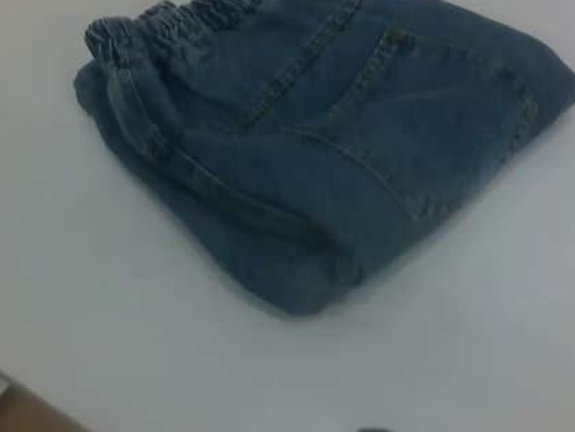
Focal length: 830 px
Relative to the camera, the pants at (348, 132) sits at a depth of 50.4 centimeters.
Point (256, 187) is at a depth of 47.7 centimeters.
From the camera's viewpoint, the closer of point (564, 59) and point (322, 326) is point (322, 326).
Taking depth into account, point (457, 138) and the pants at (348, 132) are 6.5 centimeters apart.
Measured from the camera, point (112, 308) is 50.9 centimeters away.
